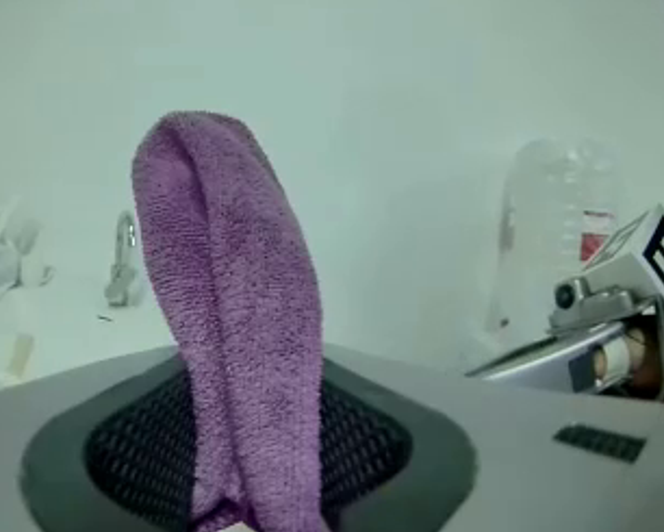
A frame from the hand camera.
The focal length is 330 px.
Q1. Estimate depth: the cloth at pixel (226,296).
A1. 7.8 cm

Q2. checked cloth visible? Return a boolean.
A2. false

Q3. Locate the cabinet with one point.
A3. I don't see any cabinet in this image.

